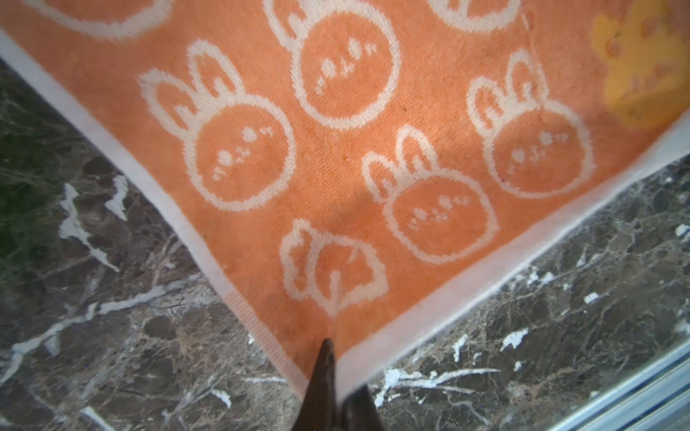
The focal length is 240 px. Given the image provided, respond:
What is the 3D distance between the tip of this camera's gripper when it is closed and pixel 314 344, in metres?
0.019

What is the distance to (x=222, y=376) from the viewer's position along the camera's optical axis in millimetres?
151

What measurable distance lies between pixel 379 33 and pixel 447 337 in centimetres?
16.5

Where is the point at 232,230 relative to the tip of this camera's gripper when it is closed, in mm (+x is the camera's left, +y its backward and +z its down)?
(51, -27, -43)

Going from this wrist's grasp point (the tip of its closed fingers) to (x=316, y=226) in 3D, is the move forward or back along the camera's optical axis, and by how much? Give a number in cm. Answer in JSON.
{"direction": "forward", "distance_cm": 2.7}

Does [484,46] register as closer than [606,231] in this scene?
Yes

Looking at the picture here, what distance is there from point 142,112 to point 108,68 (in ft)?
0.062

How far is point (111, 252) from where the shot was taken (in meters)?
0.127

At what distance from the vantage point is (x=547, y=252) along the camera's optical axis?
146 millimetres

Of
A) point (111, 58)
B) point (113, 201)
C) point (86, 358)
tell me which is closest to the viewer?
point (111, 58)

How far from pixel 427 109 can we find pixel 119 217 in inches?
6.28

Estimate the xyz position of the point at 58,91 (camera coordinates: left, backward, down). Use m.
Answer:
(0.117, -0.101, -0.049)

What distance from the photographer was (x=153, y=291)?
0.438ft

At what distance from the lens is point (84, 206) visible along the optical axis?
120 millimetres

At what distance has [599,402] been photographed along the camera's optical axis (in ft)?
0.599

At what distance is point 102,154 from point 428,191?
0.157 meters

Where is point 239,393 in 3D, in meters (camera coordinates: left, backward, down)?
(0.061, -0.155, 0.107)

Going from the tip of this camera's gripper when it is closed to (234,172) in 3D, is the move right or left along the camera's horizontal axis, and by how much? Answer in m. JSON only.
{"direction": "left", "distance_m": 0.047}

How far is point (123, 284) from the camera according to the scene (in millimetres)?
131

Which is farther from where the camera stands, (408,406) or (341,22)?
(408,406)

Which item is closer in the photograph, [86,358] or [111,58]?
[111,58]

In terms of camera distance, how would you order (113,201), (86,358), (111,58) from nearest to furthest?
(111,58) < (113,201) < (86,358)

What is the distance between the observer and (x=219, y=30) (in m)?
0.100

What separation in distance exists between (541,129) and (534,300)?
0.102 m

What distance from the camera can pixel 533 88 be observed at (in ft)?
0.367

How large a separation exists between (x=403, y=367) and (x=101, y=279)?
7.24 inches

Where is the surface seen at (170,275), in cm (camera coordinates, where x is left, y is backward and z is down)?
(9.0, -13.2, 3.1)
